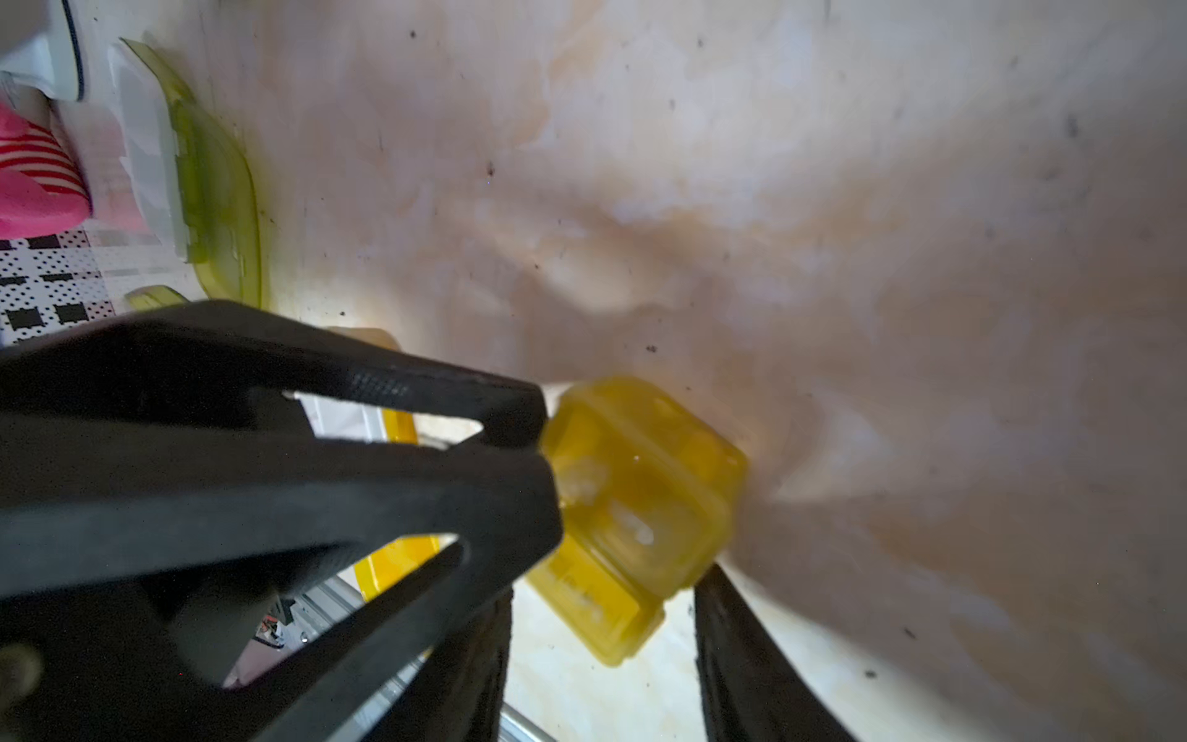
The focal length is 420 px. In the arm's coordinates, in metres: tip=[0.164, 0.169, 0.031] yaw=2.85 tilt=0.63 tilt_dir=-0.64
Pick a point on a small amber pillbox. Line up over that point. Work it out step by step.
Small amber pillbox: pixel (635, 494)
Spot straight below the gripper: (600, 600)
Gap right in the picture ≈ 0.006 m
Gap up in the picture ≈ 0.026 m
Picture right, in the arm's axes = (cos(yaw), sin(yaw)) = (cos(2.85), sin(2.85)) = (-0.958, 0.287)
Picture up, in the arm's axes = (-sin(yaw), cos(yaw)) = (-0.287, -0.958)
Move = gap right * picture right + gap up * picture up = 0.006 * (-0.958, 0.287) + 0.026 * (-0.287, -0.958) = (-0.013, -0.023) m
New position = tip + move = (0.164, 0.169) + (-0.013, -0.023) = (0.151, 0.146) m
Length of the move = sqrt((-0.013)^2 + (-0.023)^2) = 0.026 m
Lined up already (within 0.02 m)? 0.026 >= 0.02, so no
